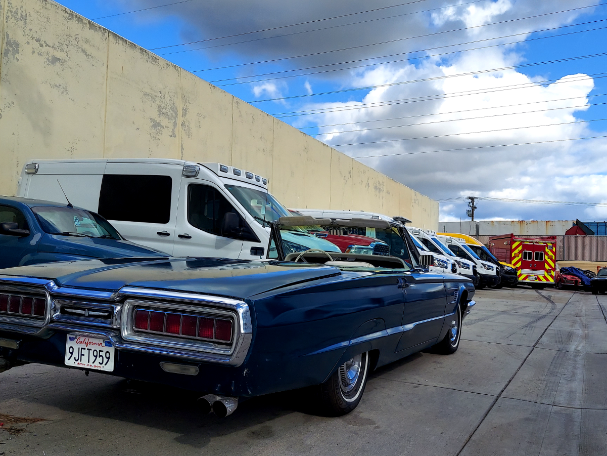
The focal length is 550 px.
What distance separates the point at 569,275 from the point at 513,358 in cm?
2178

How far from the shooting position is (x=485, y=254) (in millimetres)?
21456

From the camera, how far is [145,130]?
45.3 ft

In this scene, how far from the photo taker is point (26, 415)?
365cm

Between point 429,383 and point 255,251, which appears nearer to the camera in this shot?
point 429,383

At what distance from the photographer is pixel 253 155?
19.0 meters

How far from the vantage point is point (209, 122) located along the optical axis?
16.4m

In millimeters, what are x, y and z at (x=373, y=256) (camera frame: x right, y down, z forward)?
(636, 258, 5011)

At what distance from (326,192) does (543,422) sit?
72.1 ft

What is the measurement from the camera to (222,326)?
2795 millimetres

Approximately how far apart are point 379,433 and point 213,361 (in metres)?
1.44

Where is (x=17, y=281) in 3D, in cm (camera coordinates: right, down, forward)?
(-170, 32, 333)

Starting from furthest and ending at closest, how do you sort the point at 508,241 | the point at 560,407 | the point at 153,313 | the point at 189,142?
the point at 508,241
the point at 189,142
the point at 560,407
the point at 153,313

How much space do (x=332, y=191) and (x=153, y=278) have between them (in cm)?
2334

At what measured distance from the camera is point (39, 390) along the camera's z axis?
4.22 meters

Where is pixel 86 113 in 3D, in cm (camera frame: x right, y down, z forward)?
(-475, -250, 1220)

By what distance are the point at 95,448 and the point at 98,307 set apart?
2.63ft

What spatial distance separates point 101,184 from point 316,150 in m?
16.3

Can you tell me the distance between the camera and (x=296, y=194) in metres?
22.6

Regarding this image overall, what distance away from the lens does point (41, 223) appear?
22.8 ft

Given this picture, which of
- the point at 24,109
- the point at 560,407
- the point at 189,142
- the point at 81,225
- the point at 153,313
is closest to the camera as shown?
the point at 153,313

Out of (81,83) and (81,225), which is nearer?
(81,225)

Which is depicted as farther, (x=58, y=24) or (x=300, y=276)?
(x=58, y=24)
